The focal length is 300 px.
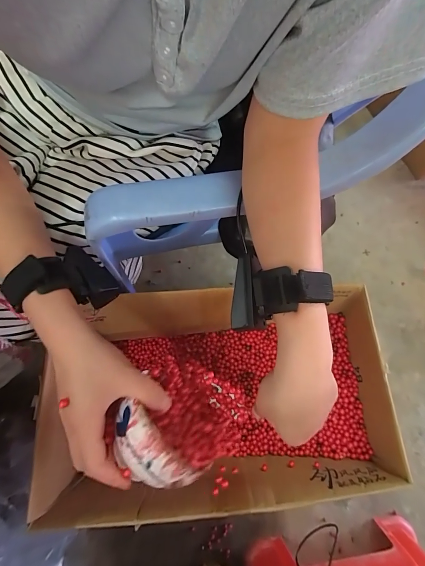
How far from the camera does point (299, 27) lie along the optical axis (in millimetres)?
156

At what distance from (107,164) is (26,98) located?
12.2 centimetres

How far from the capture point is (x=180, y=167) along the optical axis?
392mm

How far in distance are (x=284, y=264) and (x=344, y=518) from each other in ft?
2.641

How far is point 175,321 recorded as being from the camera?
0.489 m

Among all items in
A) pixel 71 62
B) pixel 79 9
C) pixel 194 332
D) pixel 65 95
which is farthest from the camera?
pixel 194 332

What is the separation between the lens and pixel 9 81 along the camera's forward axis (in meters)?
0.364

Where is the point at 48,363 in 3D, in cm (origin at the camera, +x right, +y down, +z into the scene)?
(-20.6, 10.0, 40.3)

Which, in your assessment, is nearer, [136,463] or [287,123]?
[287,123]

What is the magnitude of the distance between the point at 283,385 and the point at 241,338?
0.957 ft

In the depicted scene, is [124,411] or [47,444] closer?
[124,411]

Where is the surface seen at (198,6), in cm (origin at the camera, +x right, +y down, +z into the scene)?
(-0.8, -15.1, 15.4)

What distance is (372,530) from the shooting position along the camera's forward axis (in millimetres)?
737

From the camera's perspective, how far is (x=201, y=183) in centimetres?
29.6

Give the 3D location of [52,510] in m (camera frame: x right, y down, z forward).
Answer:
(-0.182, 0.259, 0.379)

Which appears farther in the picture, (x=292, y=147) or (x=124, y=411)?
(x=124, y=411)

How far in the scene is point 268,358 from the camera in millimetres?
505

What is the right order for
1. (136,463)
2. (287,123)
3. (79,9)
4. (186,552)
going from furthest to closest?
(186,552) > (136,463) > (287,123) > (79,9)

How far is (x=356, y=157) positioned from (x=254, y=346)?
335mm

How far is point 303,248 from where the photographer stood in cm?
23.4

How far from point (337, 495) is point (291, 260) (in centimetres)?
31.2

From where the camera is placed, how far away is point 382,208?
961 mm

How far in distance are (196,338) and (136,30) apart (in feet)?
1.463
